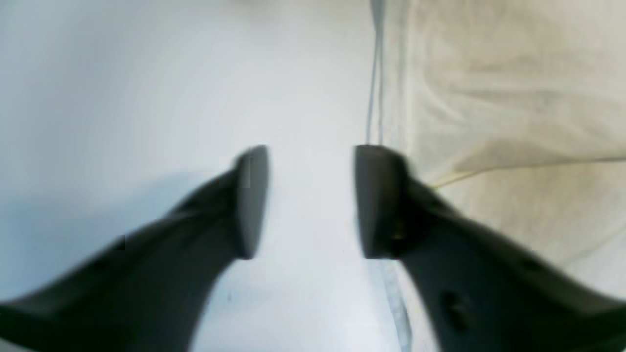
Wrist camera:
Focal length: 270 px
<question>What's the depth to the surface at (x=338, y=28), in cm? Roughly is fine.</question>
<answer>about 16 cm</answer>
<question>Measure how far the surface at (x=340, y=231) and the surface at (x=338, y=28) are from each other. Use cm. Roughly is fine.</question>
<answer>about 13 cm</answer>
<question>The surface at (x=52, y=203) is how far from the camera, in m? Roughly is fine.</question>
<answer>about 0.20 m</answer>
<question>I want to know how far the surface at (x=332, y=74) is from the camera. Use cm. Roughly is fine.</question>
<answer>about 17 cm</answer>
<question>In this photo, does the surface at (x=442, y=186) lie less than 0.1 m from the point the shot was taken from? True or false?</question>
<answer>false</answer>
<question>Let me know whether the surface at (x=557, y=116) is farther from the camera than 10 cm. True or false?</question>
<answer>true</answer>
